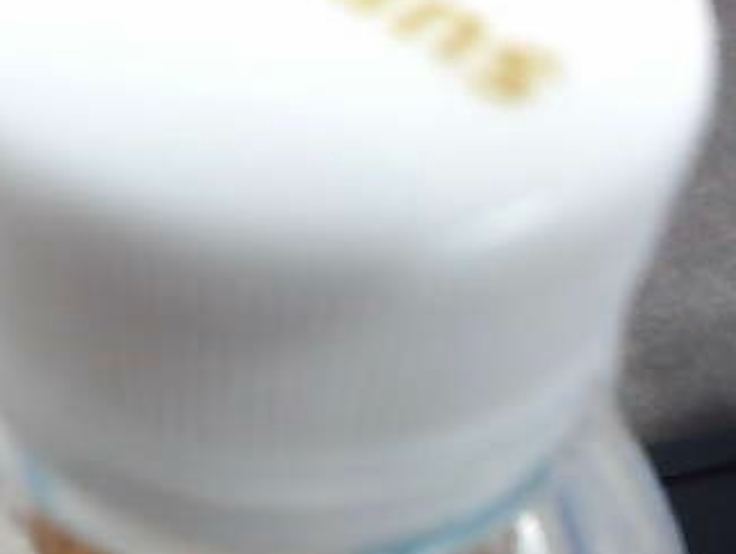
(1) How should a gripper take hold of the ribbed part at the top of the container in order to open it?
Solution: Grip it firmly around its ridged side and twist.
(2) Roughly how much farther back than point x=187, y=539 is point x=595, y=272?
Solution: around 8.8 centimetres
(3) Guess how far point x=354, y=163 is from the lens.
Solution: around 27.8 centimetres
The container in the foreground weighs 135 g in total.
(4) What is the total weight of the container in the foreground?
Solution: 135 g
(5) Is point x=395, y=452 in front of point x=709, y=277, as seen from the camera? Write 1 for yes and 0 for no.
Solution: 1
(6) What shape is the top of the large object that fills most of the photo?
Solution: Round, like a disc
(7) How far from the camera would you say the white cap at x=304, y=165 is?
Solution: around 26.4 centimetres
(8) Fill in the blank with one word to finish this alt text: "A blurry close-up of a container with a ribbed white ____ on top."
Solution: Lid
